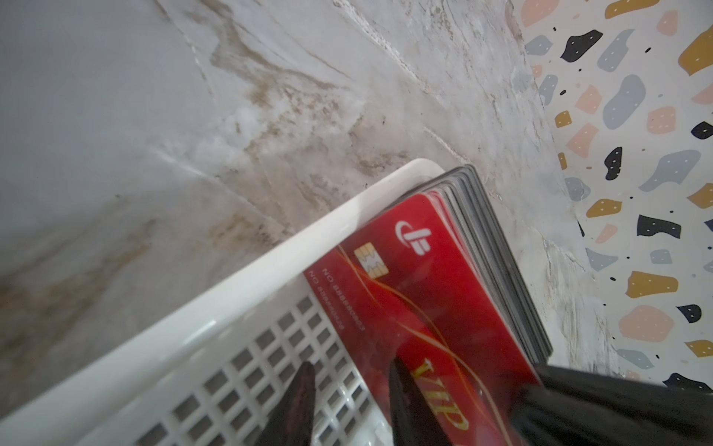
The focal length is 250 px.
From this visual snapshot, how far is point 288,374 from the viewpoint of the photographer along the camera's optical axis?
0.296 feet

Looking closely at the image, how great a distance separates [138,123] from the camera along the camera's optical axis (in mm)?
80

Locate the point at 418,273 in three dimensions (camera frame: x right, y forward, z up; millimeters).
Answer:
(19, 72, -11)

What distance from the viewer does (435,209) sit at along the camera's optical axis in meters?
0.06

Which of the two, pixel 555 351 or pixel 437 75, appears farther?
pixel 555 351

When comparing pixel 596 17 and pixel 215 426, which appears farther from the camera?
pixel 596 17

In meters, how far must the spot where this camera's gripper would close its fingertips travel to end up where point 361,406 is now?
0.02

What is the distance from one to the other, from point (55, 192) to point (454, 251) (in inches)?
4.20

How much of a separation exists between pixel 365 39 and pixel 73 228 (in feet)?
0.52

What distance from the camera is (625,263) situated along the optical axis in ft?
1.21

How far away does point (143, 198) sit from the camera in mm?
77

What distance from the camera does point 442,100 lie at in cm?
19.1

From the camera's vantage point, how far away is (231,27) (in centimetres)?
10.3

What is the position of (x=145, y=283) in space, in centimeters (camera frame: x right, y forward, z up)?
(-6.1, 7.4, -1.4)

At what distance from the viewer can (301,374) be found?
3.26 inches

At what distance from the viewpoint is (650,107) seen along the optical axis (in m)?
0.32

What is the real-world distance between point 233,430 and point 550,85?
52.0 cm

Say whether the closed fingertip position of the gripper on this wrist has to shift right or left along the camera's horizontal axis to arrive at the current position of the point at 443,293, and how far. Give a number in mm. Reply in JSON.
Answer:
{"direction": "right", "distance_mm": 26}

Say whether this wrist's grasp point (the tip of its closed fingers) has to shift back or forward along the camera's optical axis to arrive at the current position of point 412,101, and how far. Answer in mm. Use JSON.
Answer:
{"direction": "forward", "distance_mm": 73}

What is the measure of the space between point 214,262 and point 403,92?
0.15 m

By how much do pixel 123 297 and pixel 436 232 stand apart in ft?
0.29

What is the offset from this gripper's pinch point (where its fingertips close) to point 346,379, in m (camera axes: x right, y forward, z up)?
(-0.003, 0.008, -0.006)

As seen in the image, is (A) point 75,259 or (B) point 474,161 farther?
(B) point 474,161

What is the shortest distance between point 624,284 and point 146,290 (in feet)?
1.85

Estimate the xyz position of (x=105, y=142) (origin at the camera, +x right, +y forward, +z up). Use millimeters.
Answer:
(-73, 75, 25)

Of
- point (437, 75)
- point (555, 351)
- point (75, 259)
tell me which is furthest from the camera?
point (555, 351)

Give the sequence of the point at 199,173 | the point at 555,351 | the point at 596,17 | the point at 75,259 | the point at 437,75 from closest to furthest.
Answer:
the point at 75,259, the point at 199,173, the point at 437,75, the point at 555,351, the point at 596,17
